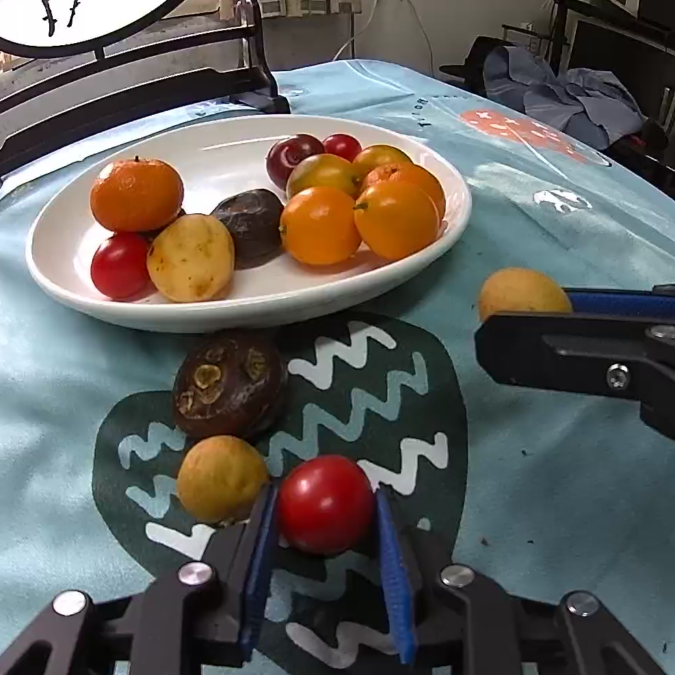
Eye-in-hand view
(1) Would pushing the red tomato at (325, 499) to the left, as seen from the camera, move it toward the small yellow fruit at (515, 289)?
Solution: no
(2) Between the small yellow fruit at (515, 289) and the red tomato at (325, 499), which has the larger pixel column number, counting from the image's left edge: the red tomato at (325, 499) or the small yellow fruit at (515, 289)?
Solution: the small yellow fruit
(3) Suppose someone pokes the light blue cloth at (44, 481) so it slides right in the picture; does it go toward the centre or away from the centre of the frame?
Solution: toward the centre
